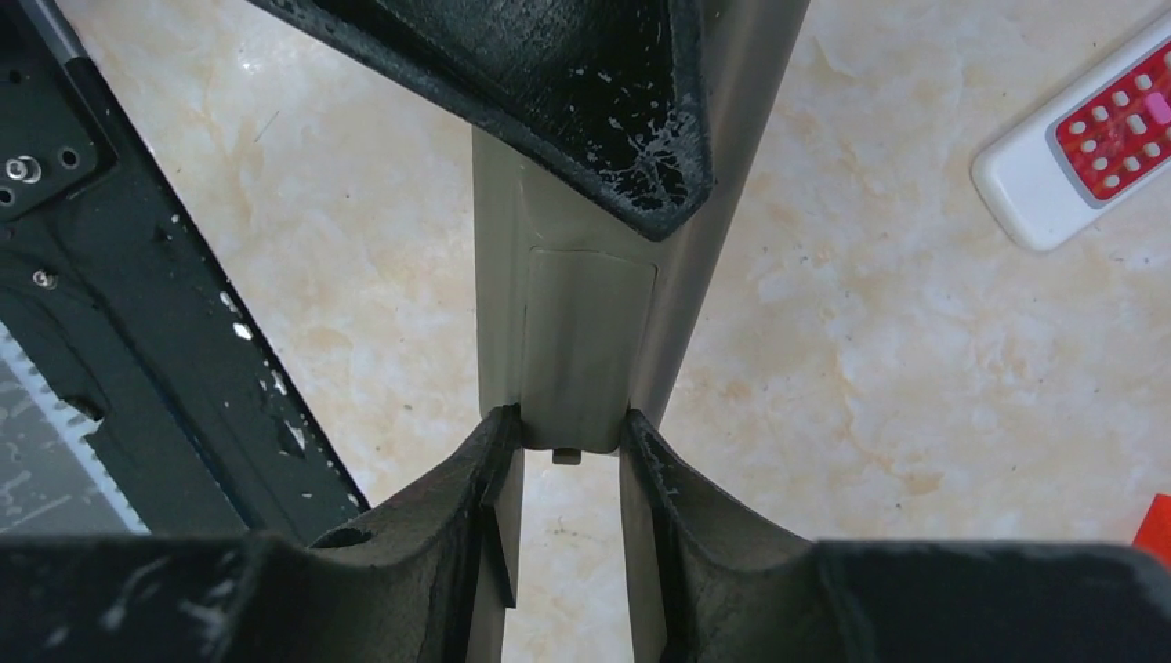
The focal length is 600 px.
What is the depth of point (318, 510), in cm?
33.1
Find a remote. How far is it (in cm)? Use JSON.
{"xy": [1083, 152], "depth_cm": 25.5}
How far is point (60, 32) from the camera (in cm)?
27.7
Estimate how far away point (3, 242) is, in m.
0.297
